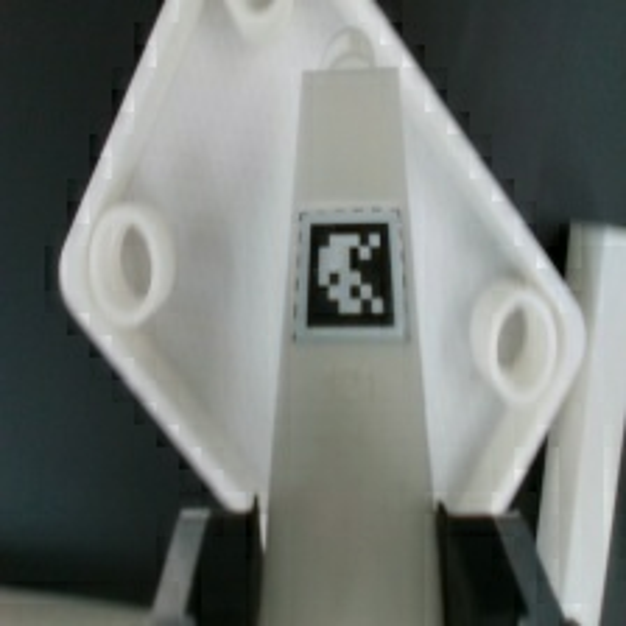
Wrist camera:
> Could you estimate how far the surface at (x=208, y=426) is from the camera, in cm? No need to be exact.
24 cm.
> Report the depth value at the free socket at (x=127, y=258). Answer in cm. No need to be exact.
23 cm.
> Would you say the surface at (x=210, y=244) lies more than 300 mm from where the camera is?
No.
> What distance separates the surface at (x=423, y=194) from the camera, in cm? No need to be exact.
23 cm.
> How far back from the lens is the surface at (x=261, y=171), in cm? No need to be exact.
23 cm.
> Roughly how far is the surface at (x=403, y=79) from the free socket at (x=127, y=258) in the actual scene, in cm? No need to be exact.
15 cm.
